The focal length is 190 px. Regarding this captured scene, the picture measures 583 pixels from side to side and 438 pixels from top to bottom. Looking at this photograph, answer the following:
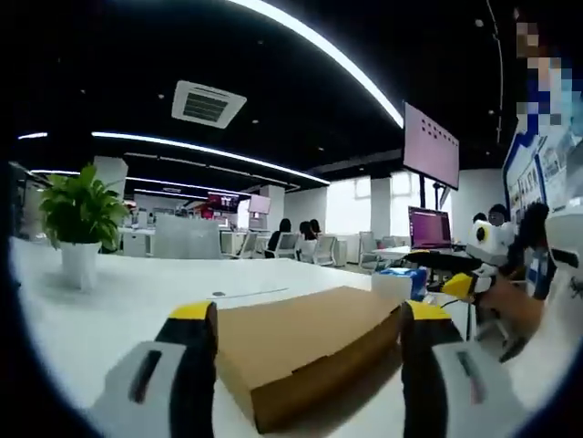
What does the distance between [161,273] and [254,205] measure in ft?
10.81

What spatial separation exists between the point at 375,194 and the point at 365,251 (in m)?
2.62

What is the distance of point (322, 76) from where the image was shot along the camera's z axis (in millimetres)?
1866

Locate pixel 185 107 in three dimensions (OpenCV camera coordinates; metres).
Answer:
(-1.623, -1.538, 1.871)

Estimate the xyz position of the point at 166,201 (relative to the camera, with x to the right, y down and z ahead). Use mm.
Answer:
(-4273, -616, 4734)

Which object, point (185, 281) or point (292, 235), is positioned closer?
point (185, 281)

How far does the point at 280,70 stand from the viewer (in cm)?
174.3

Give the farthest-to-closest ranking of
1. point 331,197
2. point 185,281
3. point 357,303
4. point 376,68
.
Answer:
point 331,197 → point 376,68 → point 185,281 → point 357,303

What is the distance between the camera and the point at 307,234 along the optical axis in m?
3.48

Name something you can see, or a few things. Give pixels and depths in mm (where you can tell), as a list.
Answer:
- white table (118, 310)
- laptop (430, 228): 888 mm
- potted green plant (80, 219)
- plain brown cardboard shoe box (305, 351): 153 mm
- wall screen (430, 144): 821 mm

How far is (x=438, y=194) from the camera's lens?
5.347ft

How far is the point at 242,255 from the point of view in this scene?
253.8 cm

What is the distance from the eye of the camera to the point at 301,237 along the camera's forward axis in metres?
3.40

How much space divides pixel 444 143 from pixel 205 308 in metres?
1.29

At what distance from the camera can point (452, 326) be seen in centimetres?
6.6

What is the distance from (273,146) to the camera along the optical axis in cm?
388.7

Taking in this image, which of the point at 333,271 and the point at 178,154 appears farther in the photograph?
the point at 178,154

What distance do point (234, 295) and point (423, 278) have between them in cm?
52.5
